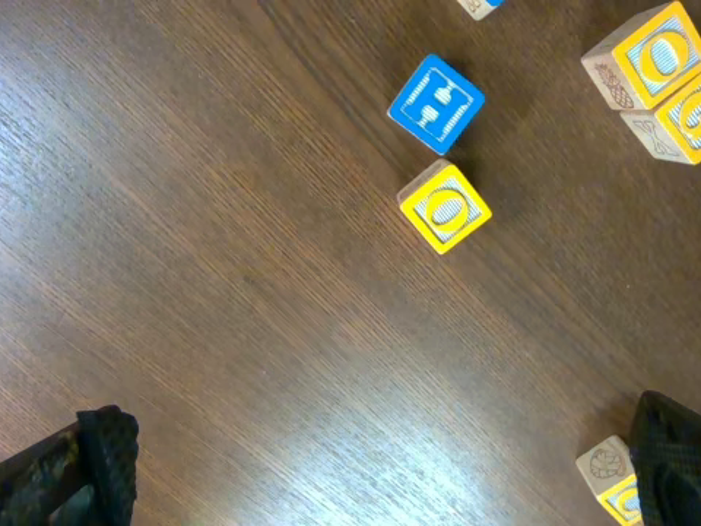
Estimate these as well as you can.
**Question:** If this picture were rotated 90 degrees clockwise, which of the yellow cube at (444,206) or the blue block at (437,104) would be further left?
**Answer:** the yellow cube

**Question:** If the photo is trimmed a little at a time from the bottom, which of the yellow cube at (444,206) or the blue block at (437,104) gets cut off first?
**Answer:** the yellow cube

